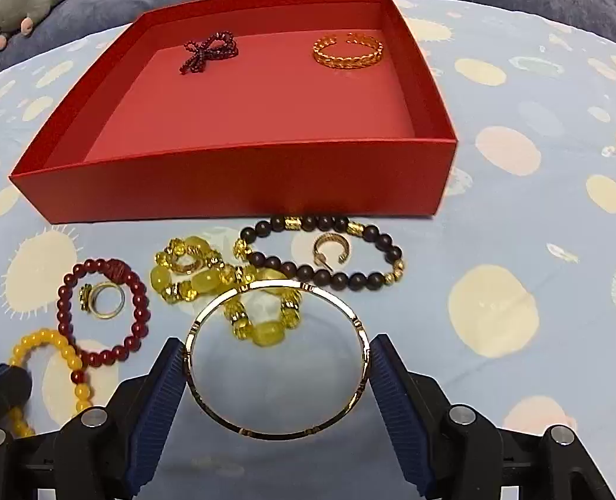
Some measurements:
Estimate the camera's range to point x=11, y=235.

19.9 centimeters

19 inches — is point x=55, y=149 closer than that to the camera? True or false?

True

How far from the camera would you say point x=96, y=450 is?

6.2 centimeters

